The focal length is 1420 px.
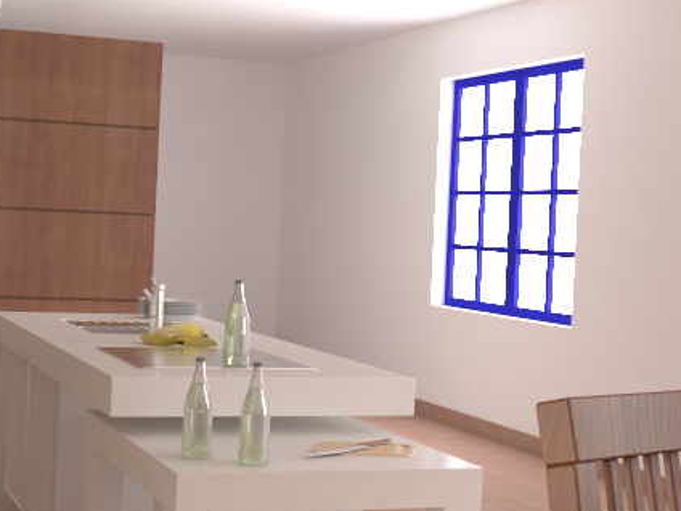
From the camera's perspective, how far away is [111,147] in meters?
6.52

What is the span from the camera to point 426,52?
9.23 m

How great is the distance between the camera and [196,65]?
37.8 feet

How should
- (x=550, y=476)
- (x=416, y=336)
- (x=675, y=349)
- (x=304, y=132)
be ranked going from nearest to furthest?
(x=550, y=476) → (x=675, y=349) → (x=416, y=336) → (x=304, y=132)

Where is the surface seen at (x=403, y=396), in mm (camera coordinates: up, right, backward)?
(-373, 168, -3789)

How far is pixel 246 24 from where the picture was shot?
950cm

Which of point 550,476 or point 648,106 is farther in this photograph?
point 648,106

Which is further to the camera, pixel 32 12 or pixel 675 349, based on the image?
pixel 32 12

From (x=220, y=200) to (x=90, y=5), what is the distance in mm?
2983

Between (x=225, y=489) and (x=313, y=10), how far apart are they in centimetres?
596

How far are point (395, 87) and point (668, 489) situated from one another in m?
8.45

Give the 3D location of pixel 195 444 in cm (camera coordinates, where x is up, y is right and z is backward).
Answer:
(-43, -33, -326)

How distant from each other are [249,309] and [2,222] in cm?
548

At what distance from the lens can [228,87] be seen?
1161 centimetres

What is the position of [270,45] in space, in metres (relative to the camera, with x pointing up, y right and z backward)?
(1.56, -0.52, -10.58)

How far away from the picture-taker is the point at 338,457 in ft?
11.1

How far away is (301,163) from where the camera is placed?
37.4ft

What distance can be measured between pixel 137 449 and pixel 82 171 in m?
3.24

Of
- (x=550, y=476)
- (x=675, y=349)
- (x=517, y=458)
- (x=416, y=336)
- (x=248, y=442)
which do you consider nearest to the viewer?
(x=550, y=476)

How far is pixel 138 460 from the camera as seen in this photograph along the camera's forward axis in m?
3.40

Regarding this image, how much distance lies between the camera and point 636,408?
1293 mm

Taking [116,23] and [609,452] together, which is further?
[116,23]

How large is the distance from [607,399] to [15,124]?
5412 mm
